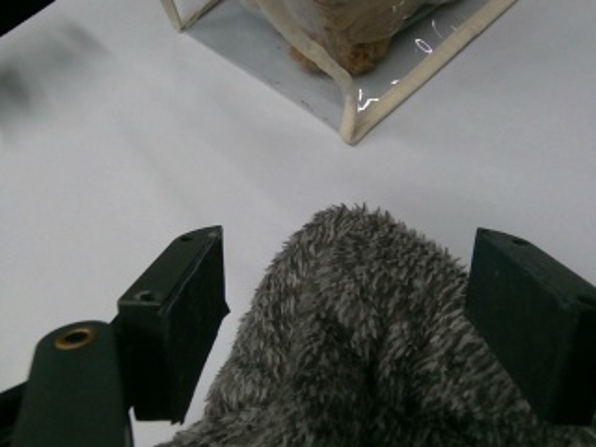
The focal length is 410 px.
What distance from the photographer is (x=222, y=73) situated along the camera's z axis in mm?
309

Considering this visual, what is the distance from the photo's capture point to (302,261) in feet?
0.49

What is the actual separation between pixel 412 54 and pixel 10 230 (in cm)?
29.9

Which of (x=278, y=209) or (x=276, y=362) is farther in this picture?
(x=278, y=209)

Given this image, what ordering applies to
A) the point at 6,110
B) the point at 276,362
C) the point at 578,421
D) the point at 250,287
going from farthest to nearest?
1. the point at 6,110
2. the point at 250,287
3. the point at 276,362
4. the point at 578,421

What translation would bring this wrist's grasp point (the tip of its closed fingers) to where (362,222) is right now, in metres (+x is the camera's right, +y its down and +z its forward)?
(0.012, -0.007, 0.031)

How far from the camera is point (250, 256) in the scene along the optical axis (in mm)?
207

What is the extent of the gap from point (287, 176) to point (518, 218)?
11.8 cm

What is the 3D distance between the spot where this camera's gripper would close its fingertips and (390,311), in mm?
29

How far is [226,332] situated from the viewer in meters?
0.19

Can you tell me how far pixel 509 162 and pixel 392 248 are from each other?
95mm

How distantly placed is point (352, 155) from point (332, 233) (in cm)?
8.6

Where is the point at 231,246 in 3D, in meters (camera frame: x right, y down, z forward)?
(-0.035, 0.012, 0.214)

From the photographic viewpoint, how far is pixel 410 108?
224mm

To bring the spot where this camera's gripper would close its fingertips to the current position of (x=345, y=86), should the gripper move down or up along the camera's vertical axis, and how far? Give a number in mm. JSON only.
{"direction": "up", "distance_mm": 76}

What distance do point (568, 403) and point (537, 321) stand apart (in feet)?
0.05

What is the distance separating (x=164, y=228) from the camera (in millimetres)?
239

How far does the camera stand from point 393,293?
12.4 cm

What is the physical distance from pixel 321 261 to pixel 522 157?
11.6 cm

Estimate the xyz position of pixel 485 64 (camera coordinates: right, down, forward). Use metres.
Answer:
(0.105, -0.090, 0.224)

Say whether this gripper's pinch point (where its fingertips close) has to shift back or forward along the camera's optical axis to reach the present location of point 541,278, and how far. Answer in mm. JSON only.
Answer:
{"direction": "back", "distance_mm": 40}

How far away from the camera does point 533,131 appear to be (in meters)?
0.19

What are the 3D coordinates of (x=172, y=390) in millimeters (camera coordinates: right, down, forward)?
(-22, 29, 70)

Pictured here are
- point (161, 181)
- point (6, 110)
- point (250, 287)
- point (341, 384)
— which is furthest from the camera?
point (6, 110)

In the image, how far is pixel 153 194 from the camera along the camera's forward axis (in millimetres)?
259

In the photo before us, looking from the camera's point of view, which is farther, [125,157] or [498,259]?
[125,157]

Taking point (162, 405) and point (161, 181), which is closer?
point (162, 405)
